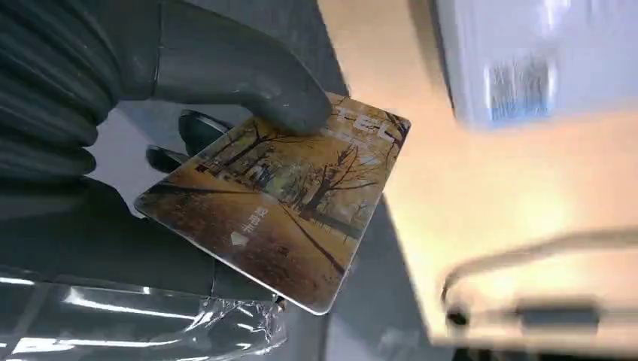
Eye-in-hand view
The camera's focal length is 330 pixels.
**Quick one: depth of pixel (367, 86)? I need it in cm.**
19.2cm.

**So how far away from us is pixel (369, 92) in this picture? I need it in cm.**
19.4cm.

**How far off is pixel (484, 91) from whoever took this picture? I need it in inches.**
6.2in.

